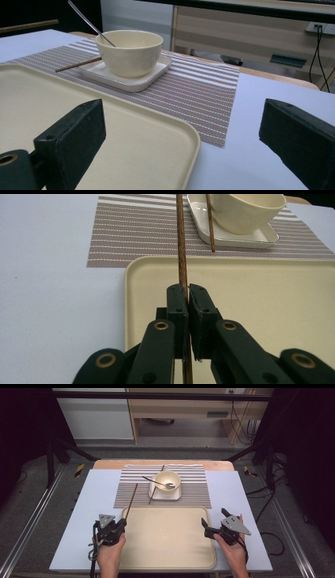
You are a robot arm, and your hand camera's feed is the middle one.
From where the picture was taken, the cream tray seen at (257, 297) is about 226 mm away.
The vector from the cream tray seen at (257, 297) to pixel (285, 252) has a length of 146 mm.
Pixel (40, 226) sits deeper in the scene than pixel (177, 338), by 159 mm.
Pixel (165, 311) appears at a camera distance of 90 mm.
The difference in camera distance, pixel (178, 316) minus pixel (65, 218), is -180 mm.
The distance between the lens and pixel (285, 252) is 307 mm.
